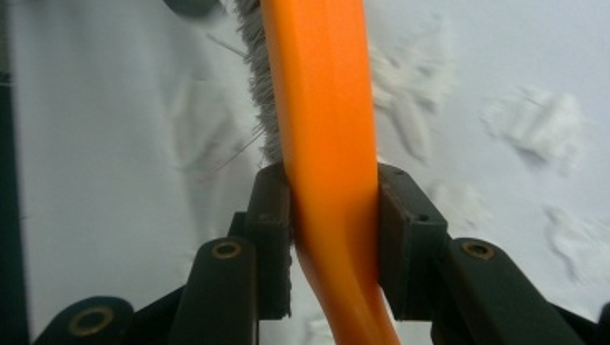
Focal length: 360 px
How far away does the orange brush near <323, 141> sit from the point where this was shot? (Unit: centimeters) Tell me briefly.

The z-distance from the camera to the orange brush near <323, 141> is 8.6cm.

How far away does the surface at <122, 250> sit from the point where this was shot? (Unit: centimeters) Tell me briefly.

The z-distance from the camera to the surface at <122, 250> is 18.5cm.

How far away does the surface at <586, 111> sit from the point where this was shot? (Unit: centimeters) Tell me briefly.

The z-distance from the camera to the surface at <586, 111> is 24.6cm.

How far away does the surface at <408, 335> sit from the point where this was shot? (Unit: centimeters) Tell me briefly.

The z-distance from the camera to the surface at <408, 335> is 18.3cm.

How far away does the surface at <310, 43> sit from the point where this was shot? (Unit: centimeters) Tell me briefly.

The z-distance from the camera to the surface at <310, 43> is 8.1cm.

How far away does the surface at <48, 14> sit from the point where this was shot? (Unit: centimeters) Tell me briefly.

The z-distance from the camera to the surface at <48, 14> is 22.9cm.

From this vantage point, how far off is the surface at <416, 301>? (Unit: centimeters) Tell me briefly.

The distance from the camera to the surface at <416, 301> is 7.8cm.

